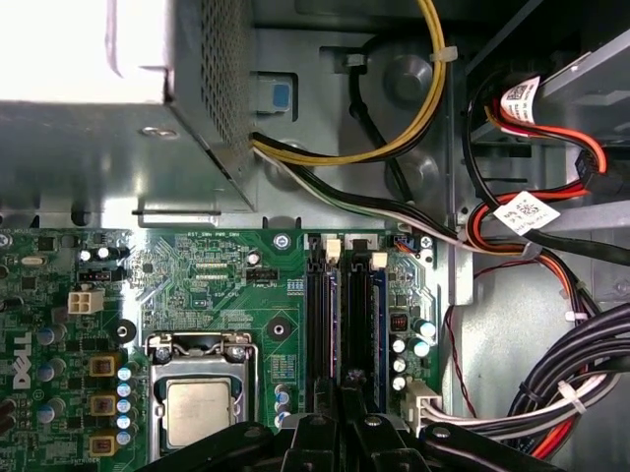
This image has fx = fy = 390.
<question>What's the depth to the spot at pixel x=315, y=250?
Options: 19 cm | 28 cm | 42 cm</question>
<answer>19 cm</answer>
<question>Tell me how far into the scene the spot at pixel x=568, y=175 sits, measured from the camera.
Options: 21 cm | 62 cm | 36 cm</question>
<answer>21 cm</answer>
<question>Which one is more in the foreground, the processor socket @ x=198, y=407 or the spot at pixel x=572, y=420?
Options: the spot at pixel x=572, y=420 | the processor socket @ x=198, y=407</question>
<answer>the spot at pixel x=572, y=420</answer>
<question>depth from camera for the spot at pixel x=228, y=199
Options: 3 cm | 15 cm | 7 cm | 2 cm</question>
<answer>15 cm</answer>
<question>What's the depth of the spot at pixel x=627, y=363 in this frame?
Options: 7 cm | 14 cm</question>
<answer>14 cm</answer>
